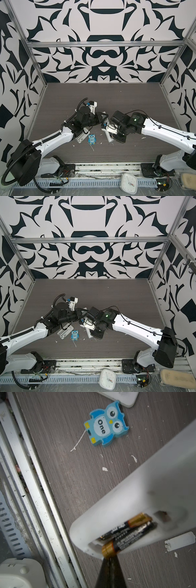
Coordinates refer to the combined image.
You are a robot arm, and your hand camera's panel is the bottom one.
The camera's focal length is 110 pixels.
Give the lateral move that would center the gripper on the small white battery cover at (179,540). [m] 0.150 meters to the right
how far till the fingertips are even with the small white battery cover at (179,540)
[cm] 11.2 centimeters
